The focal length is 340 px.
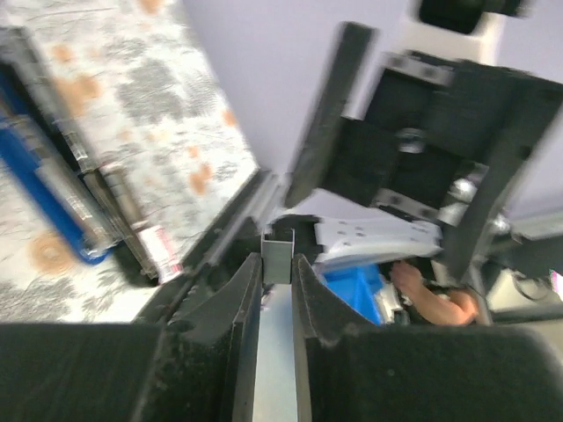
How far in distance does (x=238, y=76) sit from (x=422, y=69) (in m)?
0.609

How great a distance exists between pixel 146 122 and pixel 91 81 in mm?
85

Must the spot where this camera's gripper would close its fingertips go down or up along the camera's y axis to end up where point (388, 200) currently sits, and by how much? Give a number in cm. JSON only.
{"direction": "up", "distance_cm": 2.9}

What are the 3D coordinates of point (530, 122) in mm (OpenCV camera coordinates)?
(123, -46, 168)

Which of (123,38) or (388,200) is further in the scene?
(123,38)

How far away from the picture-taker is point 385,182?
21.4cm

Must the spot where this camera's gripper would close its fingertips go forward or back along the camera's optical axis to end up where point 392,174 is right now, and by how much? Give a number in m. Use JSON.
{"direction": "forward", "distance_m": 0.068}

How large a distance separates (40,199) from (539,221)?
0.939 meters

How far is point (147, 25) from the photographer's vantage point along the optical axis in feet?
1.741

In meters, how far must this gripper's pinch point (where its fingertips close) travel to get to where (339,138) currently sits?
0.099

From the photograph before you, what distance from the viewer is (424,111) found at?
0.678 feet

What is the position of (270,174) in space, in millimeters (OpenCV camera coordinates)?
(-31, -98, 817)

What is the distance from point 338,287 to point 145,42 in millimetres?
651

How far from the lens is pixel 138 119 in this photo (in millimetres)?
460

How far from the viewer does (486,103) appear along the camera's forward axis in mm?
187

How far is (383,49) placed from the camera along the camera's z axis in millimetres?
663

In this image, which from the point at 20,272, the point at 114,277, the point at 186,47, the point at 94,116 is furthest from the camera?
the point at 186,47

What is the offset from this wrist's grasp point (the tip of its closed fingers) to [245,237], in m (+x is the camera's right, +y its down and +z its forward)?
(-0.060, 0.019, 0.431)

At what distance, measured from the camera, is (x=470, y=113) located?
191mm

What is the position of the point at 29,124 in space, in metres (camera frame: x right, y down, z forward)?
(-0.221, -0.080, 0.294)

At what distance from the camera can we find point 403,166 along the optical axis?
21.7cm

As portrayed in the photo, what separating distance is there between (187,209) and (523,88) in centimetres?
43.0

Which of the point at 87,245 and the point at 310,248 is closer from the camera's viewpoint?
the point at 87,245

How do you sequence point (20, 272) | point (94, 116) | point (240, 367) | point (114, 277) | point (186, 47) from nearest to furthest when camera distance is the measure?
point (240, 367)
point (20, 272)
point (114, 277)
point (94, 116)
point (186, 47)

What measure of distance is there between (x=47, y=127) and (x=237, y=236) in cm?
33.6

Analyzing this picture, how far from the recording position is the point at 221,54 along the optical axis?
0.722 m

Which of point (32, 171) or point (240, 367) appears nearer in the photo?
point (240, 367)
